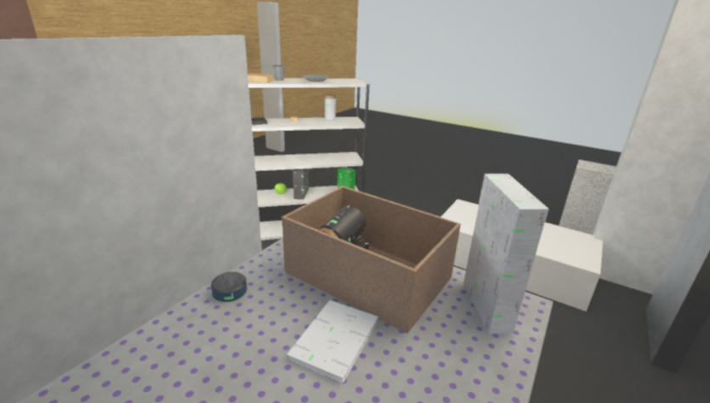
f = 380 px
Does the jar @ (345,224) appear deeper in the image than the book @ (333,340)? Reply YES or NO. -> YES
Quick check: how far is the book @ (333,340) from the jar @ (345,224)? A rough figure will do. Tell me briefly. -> Approximately 289 mm.
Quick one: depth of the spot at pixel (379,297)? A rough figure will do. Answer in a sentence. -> Its depth is about 870 mm.
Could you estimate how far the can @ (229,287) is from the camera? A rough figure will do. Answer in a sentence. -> It's roughly 927 mm from the lens.
